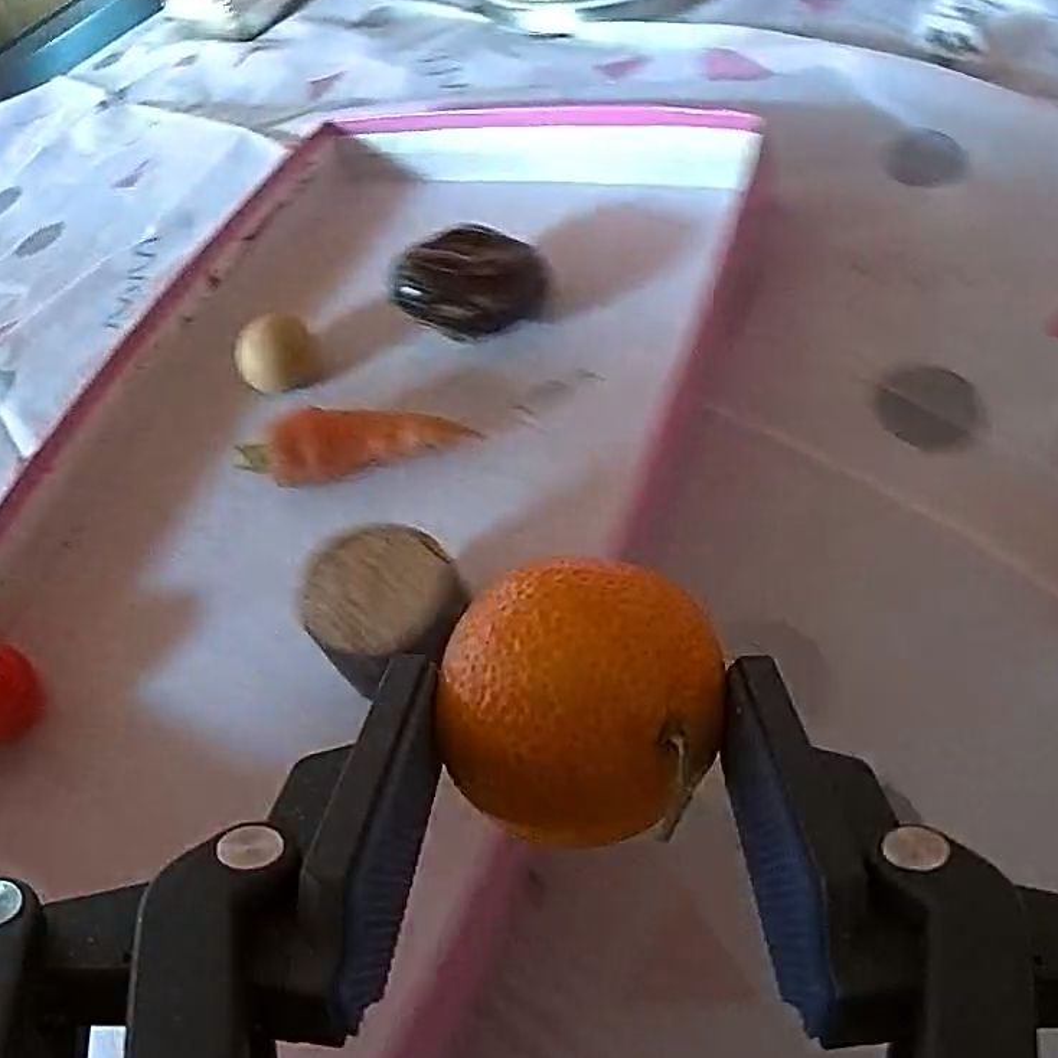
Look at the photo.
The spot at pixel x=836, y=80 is 0.6 inches above the tabletop.
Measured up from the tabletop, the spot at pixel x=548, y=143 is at 0.7 inches.
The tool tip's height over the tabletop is 2.4 inches.
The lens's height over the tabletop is 7.2 inches.
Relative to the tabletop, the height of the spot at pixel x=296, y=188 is 0.7 inches.
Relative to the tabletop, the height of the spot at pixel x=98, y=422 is 0.8 inches.
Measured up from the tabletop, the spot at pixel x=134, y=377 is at 0.8 inches.
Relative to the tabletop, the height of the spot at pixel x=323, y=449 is 0.7 inches.
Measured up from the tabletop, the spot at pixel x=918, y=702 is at 0.0 inches.
